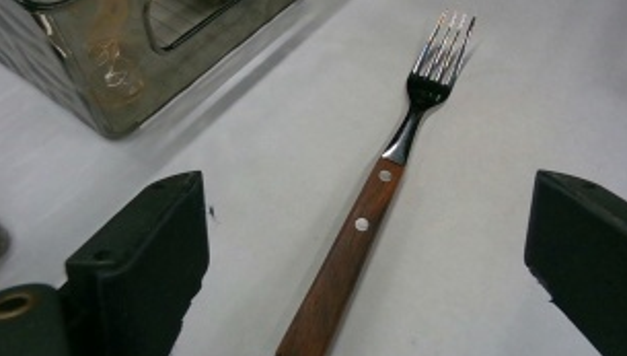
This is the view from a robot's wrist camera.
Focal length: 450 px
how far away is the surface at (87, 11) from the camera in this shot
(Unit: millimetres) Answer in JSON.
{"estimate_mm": 156}
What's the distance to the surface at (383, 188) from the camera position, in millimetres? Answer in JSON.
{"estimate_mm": 196}
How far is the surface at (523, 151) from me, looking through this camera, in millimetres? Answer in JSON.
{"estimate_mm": 222}
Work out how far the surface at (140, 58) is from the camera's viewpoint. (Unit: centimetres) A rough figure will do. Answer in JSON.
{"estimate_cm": 19}
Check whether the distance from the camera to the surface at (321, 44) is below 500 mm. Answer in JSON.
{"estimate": true}
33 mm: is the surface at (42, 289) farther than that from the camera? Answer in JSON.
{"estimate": true}
